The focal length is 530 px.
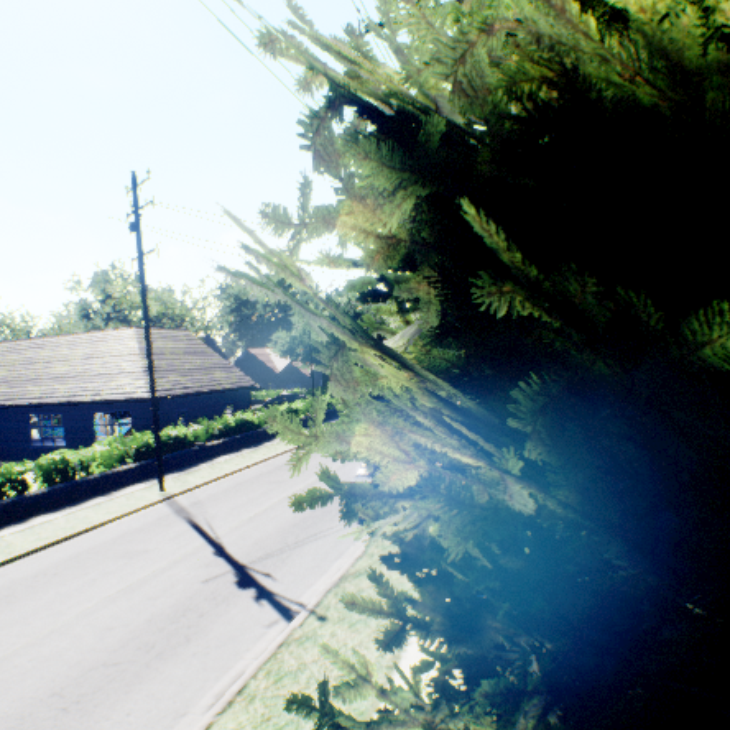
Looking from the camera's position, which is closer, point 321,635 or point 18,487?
point 321,635

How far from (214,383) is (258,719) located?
2843 centimetres

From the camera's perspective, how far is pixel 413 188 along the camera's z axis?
1012 mm

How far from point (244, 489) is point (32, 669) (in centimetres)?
1191

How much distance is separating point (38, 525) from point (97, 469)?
627 centimetres

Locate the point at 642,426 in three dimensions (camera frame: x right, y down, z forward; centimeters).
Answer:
(45, 11, 88)

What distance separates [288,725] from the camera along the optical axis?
617cm

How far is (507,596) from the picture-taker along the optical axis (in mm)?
1443

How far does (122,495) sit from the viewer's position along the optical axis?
1927cm

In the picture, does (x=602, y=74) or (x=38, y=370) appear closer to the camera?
(x=602, y=74)

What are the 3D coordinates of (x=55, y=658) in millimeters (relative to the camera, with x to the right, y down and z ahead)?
(-5102, 4845, 8114)

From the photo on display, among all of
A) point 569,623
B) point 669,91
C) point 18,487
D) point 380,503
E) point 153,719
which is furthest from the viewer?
point 18,487

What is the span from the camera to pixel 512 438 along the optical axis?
118 cm

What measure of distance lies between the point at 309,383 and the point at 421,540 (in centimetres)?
7280

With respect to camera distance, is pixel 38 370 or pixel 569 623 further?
pixel 38 370

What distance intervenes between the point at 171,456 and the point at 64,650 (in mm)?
16273

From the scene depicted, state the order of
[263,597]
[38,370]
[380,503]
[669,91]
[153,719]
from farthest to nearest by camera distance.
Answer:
[38,370] → [263,597] → [153,719] → [380,503] → [669,91]

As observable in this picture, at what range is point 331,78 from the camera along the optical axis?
124 cm

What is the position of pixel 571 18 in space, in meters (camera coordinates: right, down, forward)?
(0.30, -0.51, 0.84)

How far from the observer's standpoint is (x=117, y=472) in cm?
2092

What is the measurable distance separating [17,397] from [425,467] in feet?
118

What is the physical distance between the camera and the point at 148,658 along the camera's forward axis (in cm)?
801

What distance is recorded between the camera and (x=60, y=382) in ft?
100
